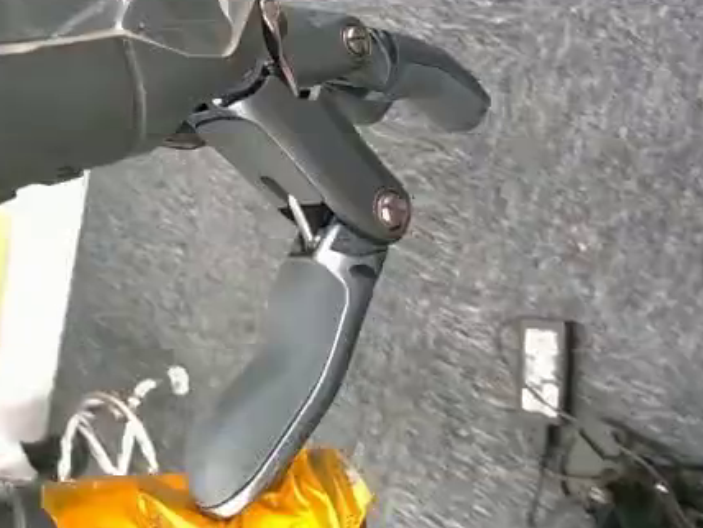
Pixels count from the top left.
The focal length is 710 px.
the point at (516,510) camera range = 30 inches.
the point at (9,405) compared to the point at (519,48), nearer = The point at (519,48).
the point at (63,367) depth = 57 inches.
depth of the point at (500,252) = 31 inches.
